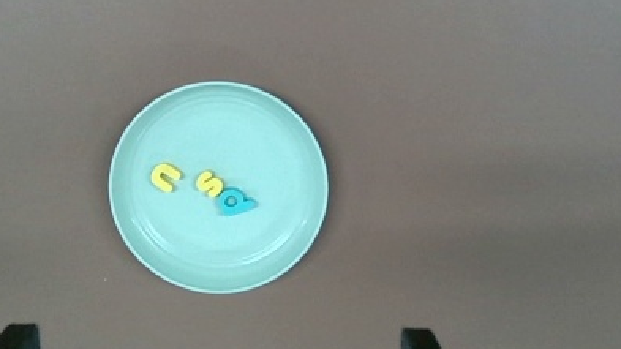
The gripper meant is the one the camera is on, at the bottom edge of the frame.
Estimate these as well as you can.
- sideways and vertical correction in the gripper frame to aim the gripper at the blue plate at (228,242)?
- The sideways and vertical offset from the gripper's axis to the blue plate at (228,242) is 0.021 meters to the left and 0.105 meters down.
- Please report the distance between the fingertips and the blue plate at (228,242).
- Measured at the fingertips, my distance to the blue plate is 0.424 meters.
